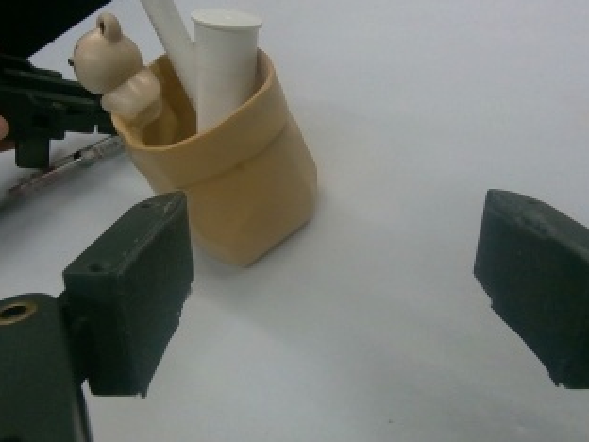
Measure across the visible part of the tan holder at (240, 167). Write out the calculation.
Actual span ≈ 6.1 cm
Opposite edges: (154, 187), (291, 115)
Span in the image = sqrt((291 - 154)^2 + (187 - 115)^2) = 155 px
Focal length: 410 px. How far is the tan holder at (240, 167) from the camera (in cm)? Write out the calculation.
Depth = focal length * actual span / span in the image = 410 * 6.1 / 155 = 16.1 cm
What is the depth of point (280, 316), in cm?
17.5
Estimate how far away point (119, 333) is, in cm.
6.9
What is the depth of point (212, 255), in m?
0.192
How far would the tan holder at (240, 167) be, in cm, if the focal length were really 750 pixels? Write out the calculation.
Depth = focal length * actual span / span in the image = 750 * 6.1 / 155 = 29.5 cm
